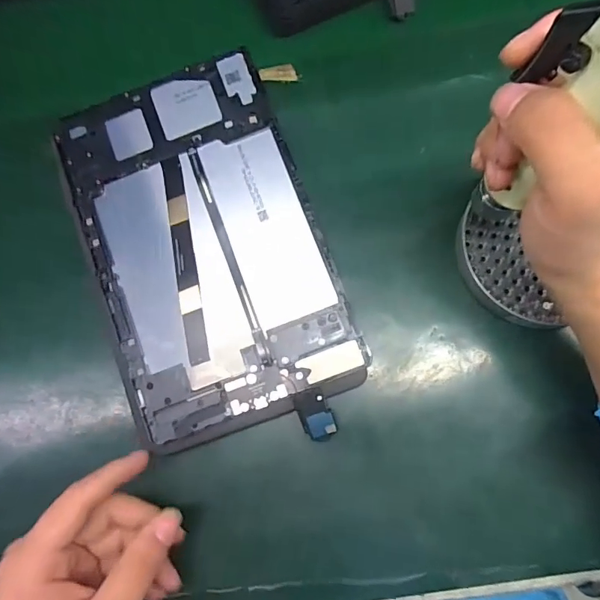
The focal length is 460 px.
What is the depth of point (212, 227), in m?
0.301
